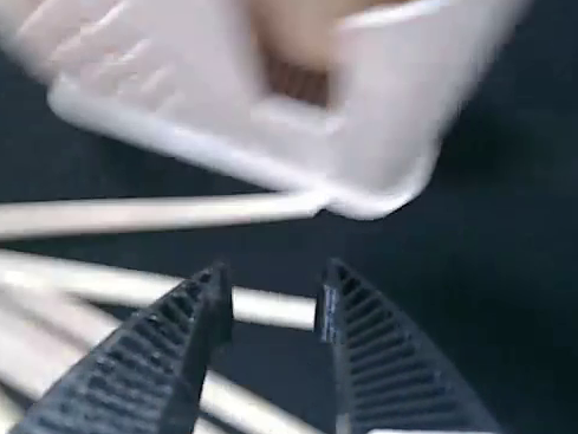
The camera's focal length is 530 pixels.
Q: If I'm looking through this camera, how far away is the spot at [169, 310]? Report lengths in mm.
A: 112 mm from the camera.
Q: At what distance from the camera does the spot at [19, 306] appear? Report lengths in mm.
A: That's 189 mm.
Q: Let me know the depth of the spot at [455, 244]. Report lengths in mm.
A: Its depth is about 188 mm.
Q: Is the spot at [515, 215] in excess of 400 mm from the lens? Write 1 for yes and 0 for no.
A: 0
